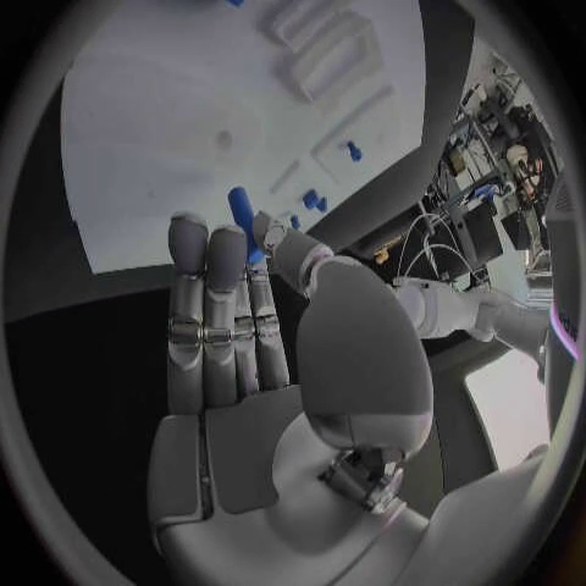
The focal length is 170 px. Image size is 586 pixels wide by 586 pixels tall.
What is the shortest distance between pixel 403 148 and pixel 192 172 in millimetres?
306

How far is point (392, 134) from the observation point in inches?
6.32

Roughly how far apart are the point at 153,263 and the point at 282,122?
0.227 metres

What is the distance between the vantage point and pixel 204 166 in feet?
0.395

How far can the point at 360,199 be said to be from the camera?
332 mm

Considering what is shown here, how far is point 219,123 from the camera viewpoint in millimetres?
95

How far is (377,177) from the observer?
267 mm

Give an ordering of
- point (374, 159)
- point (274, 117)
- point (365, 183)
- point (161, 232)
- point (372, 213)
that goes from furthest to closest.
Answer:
point (372, 213), point (365, 183), point (374, 159), point (161, 232), point (274, 117)

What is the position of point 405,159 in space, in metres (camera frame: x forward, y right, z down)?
(0.225, 0.224, -0.203)

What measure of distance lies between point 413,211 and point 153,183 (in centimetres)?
145.6

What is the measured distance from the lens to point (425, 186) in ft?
1.221

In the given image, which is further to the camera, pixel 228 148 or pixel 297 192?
pixel 297 192

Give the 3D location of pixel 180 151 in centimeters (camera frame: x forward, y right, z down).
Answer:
(9.4, -8.6, -8.9)

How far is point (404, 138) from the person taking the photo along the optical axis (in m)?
0.170

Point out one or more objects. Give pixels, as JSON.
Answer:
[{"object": "small blue peg", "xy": [243, 216]}]

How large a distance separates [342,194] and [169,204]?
0.275m

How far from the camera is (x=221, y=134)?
10.4 cm

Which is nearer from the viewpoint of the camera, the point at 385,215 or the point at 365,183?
the point at 365,183
